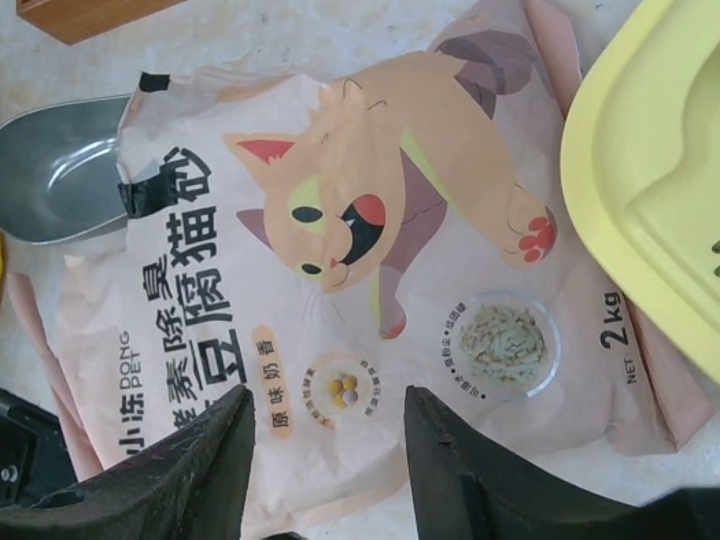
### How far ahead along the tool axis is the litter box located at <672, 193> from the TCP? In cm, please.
roughly 6.9 centimeters

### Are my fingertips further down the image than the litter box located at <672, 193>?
yes

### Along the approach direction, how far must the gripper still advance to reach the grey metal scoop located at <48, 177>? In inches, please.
roughly 8.0 inches

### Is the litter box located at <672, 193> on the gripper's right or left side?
right

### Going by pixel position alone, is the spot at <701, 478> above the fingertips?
no

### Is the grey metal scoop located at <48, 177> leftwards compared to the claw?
yes

